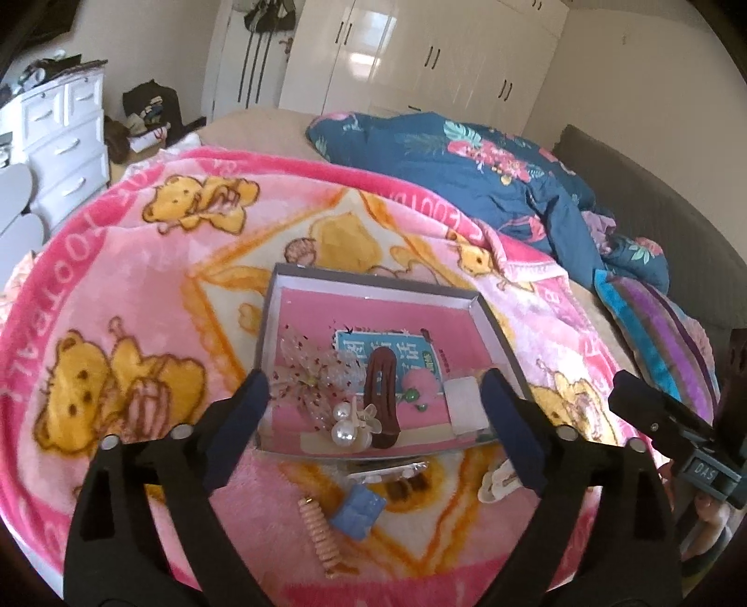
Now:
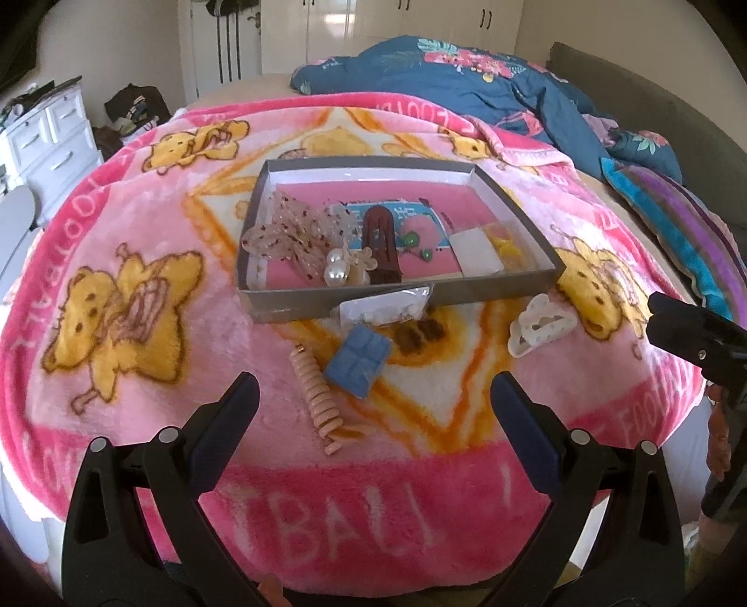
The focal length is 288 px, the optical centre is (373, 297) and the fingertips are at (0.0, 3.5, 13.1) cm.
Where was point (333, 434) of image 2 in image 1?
[334, 568]
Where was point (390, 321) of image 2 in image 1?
[386, 480]
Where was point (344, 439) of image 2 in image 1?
[342, 572]
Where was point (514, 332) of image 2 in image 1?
[486, 482]
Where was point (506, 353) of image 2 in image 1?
[476, 500]
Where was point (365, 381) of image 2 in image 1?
[364, 533]
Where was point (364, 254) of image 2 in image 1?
[369, 413]
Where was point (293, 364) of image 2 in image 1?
[301, 509]
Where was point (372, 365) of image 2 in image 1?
[370, 521]
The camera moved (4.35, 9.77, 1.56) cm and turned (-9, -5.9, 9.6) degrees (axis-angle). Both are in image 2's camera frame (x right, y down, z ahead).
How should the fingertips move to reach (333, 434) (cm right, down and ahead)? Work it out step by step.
Match in image 1: (334, 568)
Lens distortion: too large to triangulate
Depth by eye ≈ 15.6 cm
Right of the camera ≈ -2.4 cm
Down from the camera ≈ 8.1 cm
From the fingertips = (right, down, depth) − fingertips = (-2.4, 8.1, 15.6) − (0.0, 3.5, 13.1) = (-2.4, 4.6, 2.5) cm
Between the fingers? no
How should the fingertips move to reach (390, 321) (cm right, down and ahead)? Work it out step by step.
Match in image 1: (386, 480)
Lens distortion: too large to triangulate
Depth by eye ≈ 21.3 cm
Right of the camera = (x − centre x) × depth / focal length = (390 − 373) × 21.3 / 288 = 1.3 cm
Down from the camera = (y − centre y) × depth / focal length = (321 − 297) × 21.3 / 288 = 1.8 cm
From the fingertips = (right, down, depth) − fingertips = (1.3, 1.8, 21.3) − (0.0, 3.5, 13.1) = (1.3, -1.7, 8.2) cm
Between the fingers? no
